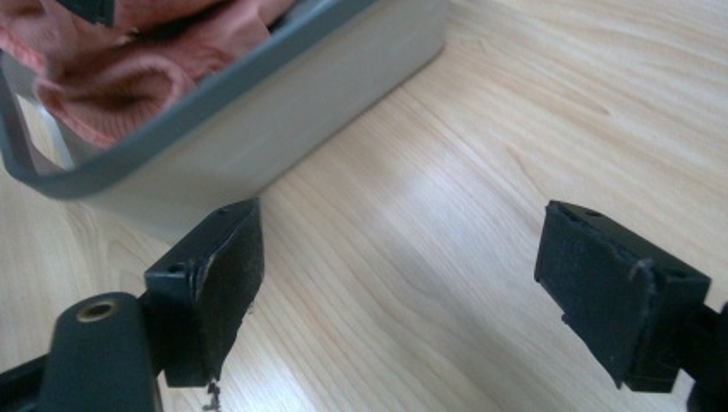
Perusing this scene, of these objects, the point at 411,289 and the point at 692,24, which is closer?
the point at 411,289

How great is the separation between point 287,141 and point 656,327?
0.196m

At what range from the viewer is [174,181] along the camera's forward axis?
18.8 cm

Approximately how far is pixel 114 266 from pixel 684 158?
13.30 inches

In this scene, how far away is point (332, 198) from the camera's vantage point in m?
0.229

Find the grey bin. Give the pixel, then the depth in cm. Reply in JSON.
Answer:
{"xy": [260, 112], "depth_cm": 19.3}

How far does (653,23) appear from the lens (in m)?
0.246

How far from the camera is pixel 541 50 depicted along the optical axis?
0.833ft

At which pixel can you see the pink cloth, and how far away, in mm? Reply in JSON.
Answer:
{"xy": [121, 78], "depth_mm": 222}

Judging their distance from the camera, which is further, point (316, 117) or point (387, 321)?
point (316, 117)

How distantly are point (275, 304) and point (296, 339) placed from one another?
0.023 meters

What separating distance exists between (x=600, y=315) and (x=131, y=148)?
0.582 feet

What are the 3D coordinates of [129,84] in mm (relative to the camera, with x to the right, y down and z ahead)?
(-142, -73, 225)

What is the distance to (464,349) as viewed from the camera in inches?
6.82

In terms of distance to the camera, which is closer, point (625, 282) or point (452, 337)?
point (625, 282)

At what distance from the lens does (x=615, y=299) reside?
0.232ft

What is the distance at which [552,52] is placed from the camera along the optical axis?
252 mm

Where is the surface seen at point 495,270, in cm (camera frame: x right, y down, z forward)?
(6.7, 3.3, 18.8)

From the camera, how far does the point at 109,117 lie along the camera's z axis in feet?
0.720
